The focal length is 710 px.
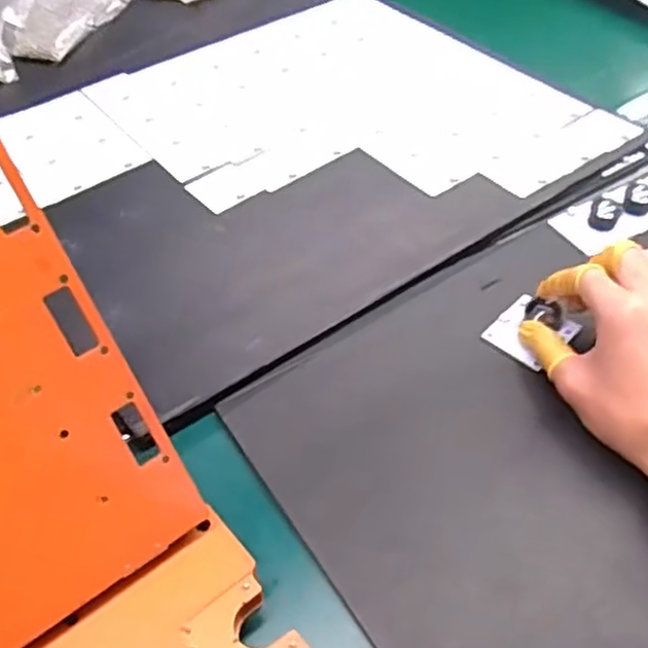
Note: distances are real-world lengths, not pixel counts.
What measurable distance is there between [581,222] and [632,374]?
7.64 inches

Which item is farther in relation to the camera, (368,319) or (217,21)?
(217,21)

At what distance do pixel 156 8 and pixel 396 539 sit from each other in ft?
2.13

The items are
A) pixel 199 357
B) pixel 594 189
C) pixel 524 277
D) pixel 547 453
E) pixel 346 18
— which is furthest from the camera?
pixel 346 18

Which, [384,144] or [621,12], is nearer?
[384,144]

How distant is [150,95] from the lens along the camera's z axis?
66.5 centimetres

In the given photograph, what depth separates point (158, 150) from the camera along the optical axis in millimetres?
600

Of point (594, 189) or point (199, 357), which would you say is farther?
point (594, 189)

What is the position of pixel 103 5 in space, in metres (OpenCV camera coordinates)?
(-0.239, -0.341, 0.780)

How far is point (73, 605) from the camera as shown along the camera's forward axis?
0.31 m

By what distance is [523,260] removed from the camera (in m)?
0.52

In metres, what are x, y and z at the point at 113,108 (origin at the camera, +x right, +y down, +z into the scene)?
(-0.190, -0.193, 0.646)

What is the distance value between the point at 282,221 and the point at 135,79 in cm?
25.2

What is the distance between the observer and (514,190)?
56.3 centimetres

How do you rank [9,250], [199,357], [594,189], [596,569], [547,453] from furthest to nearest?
[594,189], [199,357], [547,453], [596,569], [9,250]

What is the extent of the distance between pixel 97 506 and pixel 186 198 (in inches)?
12.04

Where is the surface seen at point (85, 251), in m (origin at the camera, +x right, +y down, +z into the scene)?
(-0.171, -0.052, 0.505)

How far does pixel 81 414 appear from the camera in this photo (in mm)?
312

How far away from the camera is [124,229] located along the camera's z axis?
529mm

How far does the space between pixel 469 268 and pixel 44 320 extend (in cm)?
31.1

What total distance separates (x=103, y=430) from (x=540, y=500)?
23.3cm

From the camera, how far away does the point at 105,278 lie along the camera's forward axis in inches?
19.00

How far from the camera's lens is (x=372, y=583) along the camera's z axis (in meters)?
0.36
